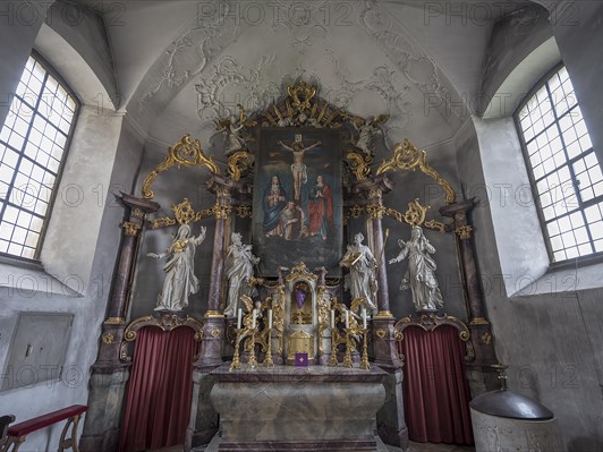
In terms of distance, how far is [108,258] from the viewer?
6615mm

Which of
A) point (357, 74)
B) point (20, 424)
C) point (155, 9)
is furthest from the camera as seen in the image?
point (357, 74)

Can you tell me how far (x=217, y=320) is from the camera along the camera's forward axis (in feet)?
21.3

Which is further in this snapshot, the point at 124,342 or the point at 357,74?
the point at 357,74

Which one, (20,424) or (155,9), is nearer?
(20,424)

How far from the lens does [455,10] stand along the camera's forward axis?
22.6 ft

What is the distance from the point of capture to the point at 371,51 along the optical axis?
813 centimetres

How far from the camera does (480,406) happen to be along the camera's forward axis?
3728mm

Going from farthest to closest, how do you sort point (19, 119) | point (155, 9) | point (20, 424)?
point (155, 9), point (19, 119), point (20, 424)

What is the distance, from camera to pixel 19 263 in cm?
543

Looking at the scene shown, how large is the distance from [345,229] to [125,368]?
18.9ft

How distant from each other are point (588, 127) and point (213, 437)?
25.3 feet

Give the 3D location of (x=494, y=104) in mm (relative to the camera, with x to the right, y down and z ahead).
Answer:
(4402, -2759, 6897)

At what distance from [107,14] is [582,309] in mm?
10689

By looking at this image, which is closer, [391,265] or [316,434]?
[316,434]

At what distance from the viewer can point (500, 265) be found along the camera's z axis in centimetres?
593

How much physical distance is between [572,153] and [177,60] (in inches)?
349

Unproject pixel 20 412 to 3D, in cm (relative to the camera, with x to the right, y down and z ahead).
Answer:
(-424, 283, 475)

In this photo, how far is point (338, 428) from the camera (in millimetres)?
4827

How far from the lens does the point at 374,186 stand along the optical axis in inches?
298

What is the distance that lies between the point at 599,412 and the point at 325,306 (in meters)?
4.31

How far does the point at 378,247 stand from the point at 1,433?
6.60m

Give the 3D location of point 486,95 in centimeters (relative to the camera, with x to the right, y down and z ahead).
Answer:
(426, -299, 697)
